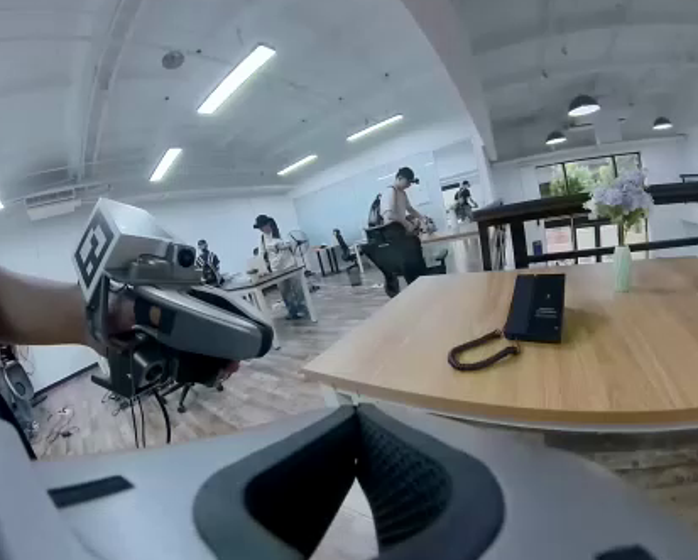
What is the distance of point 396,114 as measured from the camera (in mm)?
4306

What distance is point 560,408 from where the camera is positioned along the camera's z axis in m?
0.283

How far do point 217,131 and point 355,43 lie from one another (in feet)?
9.129

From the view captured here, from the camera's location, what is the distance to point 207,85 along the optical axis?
8.954 feet

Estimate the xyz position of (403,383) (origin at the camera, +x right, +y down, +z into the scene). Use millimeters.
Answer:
(105, 202, 473)

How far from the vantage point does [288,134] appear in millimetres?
4789

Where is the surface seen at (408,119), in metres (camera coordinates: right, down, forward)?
(1.225, -3.368, 4.744)

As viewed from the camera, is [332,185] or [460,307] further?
[332,185]

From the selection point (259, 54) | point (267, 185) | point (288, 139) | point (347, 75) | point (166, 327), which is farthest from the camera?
point (267, 185)

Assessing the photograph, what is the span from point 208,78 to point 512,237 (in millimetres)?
3942

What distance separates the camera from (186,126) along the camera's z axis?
343.0 centimetres

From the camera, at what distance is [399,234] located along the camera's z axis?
1.840 m

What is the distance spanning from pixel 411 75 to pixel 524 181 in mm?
3533

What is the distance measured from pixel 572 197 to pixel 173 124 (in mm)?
4936

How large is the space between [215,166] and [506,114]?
6.116m

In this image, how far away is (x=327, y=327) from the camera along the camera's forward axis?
2.964 metres

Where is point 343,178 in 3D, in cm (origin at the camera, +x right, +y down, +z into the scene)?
(-12.1, -229.6, 554.0)

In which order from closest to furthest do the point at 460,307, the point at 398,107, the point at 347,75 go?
1. the point at 460,307
2. the point at 347,75
3. the point at 398,107

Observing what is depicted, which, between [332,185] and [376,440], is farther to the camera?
[332,185]

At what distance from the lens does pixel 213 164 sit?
4.839m

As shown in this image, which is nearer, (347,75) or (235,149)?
(347,75)

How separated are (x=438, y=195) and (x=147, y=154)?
5.728 meters

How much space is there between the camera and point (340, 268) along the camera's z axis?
5.782 metres
